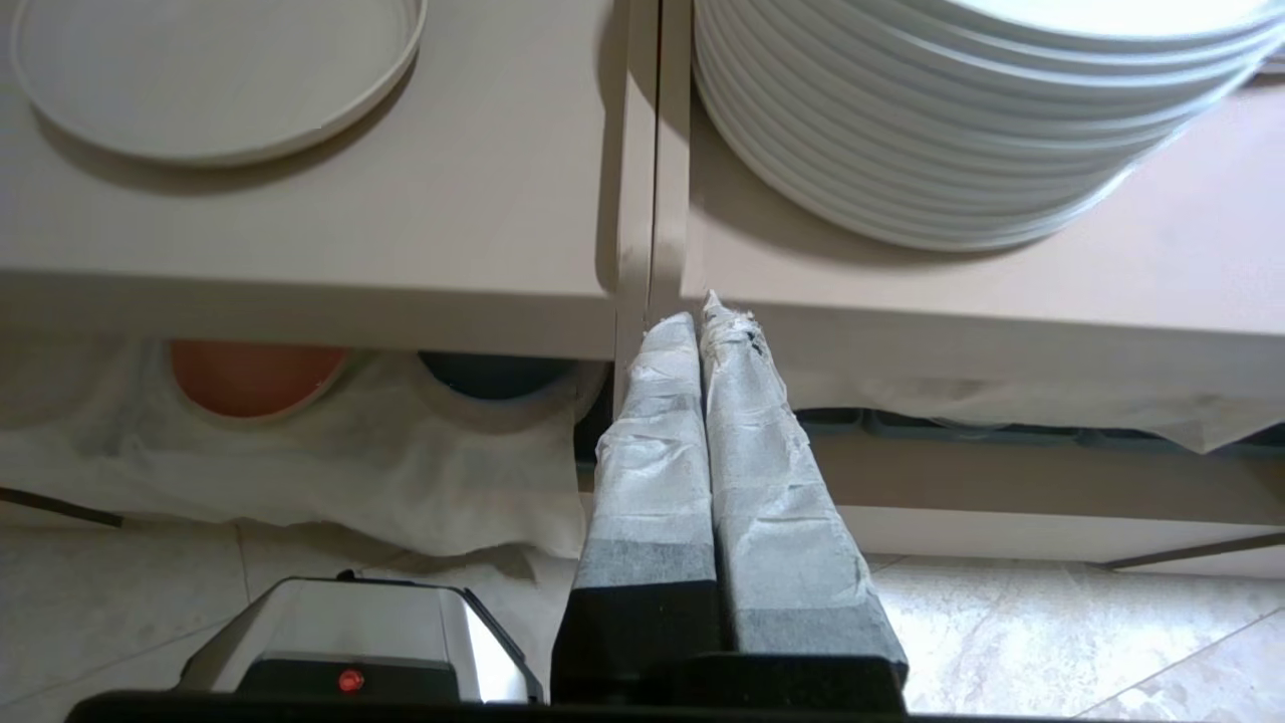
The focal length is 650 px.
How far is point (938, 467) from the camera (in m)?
0.761
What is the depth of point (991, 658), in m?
1.018
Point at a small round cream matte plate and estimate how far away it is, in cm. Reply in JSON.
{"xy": [185, 81], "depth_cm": 32.4}
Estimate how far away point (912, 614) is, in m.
1.058
